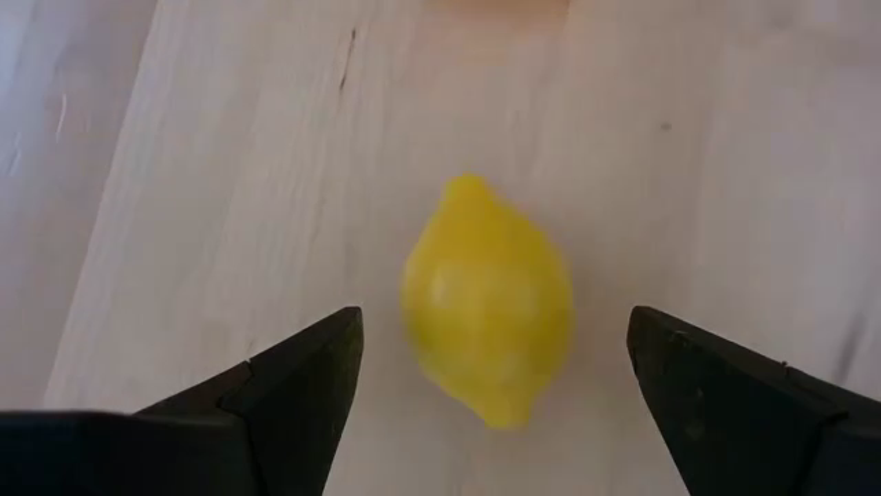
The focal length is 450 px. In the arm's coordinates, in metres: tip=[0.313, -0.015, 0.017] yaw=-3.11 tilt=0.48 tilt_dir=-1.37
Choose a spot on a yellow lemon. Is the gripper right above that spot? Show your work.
Yellow lemon: pixel (487, 287)
Where the gripper would land: (485, 330)
Gap right in the picture ≈ 0.000 m
Gap up in the picture ≈ 0.010 m
Picture right, in the arm's axes = (cos(yaw), sin(yaw)) = (cos(-3.11), sin(-3.11)) = (-1.000, -0.032)
Picture up, in the arm's axes = (-sin(yaw), cos(yaw)) = (0.032, -1.000)
Move = gap right × picture right + gap up × picture up = 0.000 × (-1.000, -0.032) + 0.010 × (0.032, -1.000) = (0.000, -0.010) m
New position = tip + move = (0.313, -0.015) + (0.000, -0.010) = (0.313, -0.025) m
Distance to move = √(0.000² + (-0.010)²) = 0.010 m
Lined up (within 0.02 m)? 0.010 < 0.02, so yes
